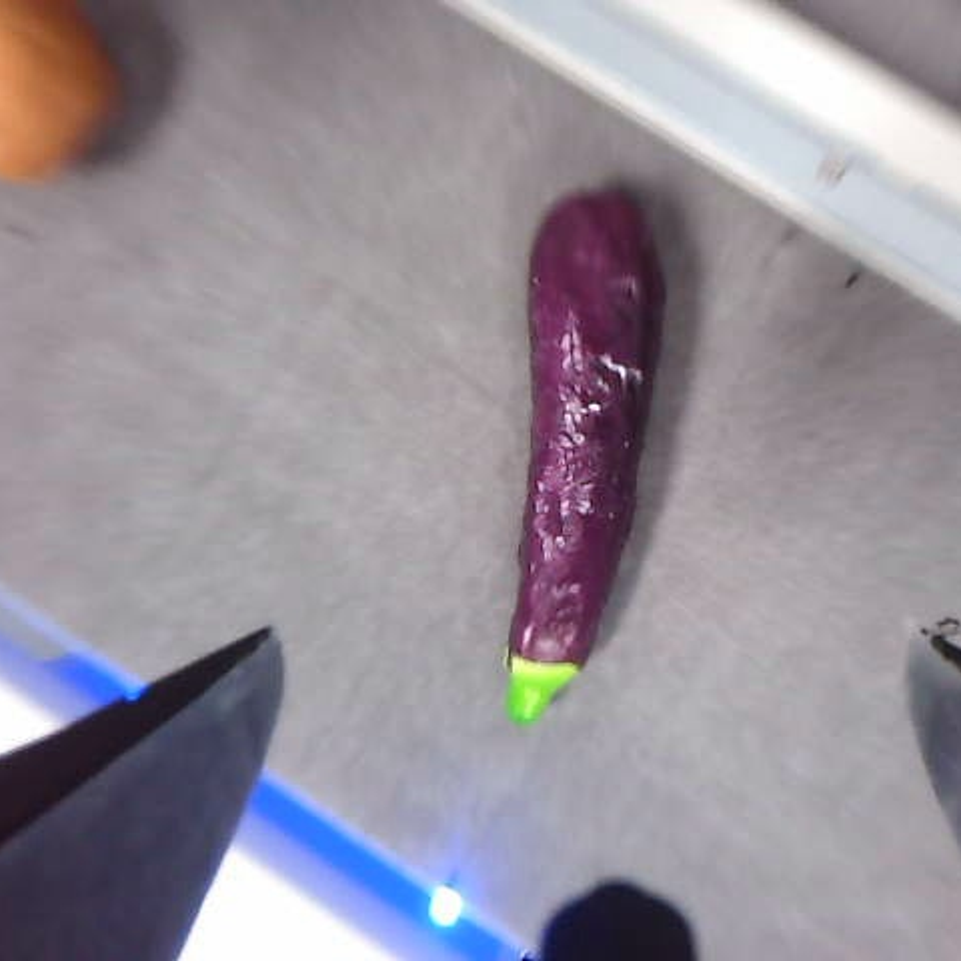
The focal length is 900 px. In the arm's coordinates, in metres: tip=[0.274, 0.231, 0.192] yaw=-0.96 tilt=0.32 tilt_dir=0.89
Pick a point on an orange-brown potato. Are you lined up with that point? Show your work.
Orange-brown potato: at (35, 79)
Going straight down, the gripper lands at: (651, 534)
Error right in the picture ≈ -0.181 m
Error up in the picture ≈ 0.134 m
Picture right, in the arm's axes = (cos(yaw), sin(yaw)) = (cos(-0.96), sin(-0.96)) = (0.574, -0.819)
Picture up, in the arm's axes = (-sin(yaw), cos(yaw)) = (0.819, 0.574)
Move = error right × picture right + error up × picture up = -0.181 × (0.574, -0.819) + 0.134 × (0.819, 0.574) = (0.006, 0.225) m
Goal = tip + move = (0.274, 0.231) + (0.006, 0.225) = (0.280, 0.456) m
Length of the move = √(0.006² + 0.225²) = 0.225 m
Lined up (within 0.02 m)? 0.225 ≥ 0.02, so no
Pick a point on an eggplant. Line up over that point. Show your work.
Eggplant: at (595, 305)
Going straight down, the gripper lands at: (651, 534)
Error right in the picture ≈ -0.017 m
Error up in the picture ≈ 0.070 m
Picture right, in the arm's axes = (cos(yaw), sin(yaw)) = (cos(-0.96), sin(-0.96)) = (0.574, -0.819)
Picture up, in the arm's axes = (-sin(yaw), cos(yaw)) = (0.819, 0.574)
Move = error right × picture right + error up × picture up = -0.017 × (0.574, -0.819) + 0.070 × (0.819, 0.574) = (0.048, 0.054) m
Goal = tip + move = (0.274, 0.231) + (0.048, 0.054) = (0.322, 0.285) m
Length of the move = √(0.048² + 0.054²) = 0.072 m
Lined up before moving (within 0.02 m)? 0.072 ≥ 0.02, so no
